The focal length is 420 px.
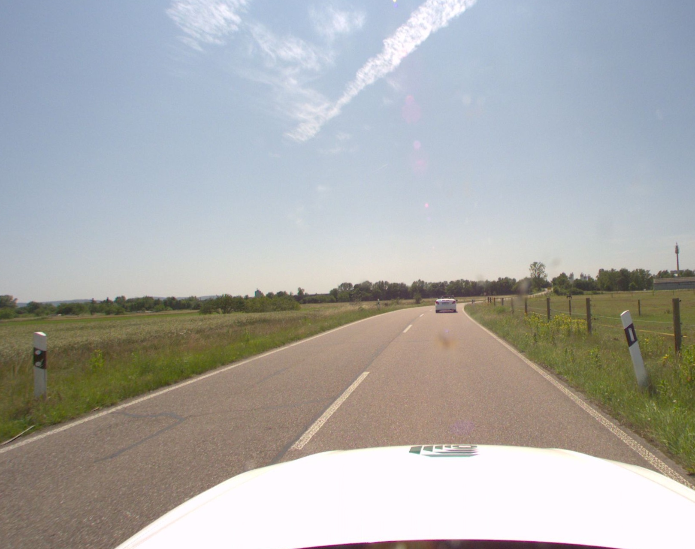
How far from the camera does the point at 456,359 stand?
8.93 meters

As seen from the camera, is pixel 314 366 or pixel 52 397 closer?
pixel 52 397

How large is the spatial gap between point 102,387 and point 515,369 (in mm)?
6994

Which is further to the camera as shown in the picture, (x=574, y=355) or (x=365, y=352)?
(x=365, y=352)

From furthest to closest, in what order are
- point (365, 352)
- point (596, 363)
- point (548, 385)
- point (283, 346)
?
point (283, 346), point (365, 352), point (596, 363), point (548, 385)

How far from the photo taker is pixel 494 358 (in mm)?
8869

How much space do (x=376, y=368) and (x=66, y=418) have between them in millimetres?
4678

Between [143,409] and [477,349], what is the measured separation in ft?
23.7

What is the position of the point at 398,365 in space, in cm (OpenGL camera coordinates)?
(109, -188, -861)

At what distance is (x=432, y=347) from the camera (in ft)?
36.5

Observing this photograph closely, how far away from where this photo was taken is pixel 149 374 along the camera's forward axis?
8.53 metres

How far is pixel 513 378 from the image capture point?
21.9ft

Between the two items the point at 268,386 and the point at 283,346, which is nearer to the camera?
the point at 268,386

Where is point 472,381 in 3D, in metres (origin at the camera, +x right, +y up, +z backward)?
(2.13, -1.80, -6.74)

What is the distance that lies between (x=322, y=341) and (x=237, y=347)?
2675mm

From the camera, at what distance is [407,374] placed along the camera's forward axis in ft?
25.4

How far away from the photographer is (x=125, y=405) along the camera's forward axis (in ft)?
22.6

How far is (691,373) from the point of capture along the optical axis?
15.6 feet

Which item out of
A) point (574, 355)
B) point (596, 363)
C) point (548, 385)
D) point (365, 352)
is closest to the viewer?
point (548, 385)

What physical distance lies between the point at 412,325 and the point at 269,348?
863 centimetres

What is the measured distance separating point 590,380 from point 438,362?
11.8 feet

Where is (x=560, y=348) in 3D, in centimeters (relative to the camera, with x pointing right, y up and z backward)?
(472, -164, -845)

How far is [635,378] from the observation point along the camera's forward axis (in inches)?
195
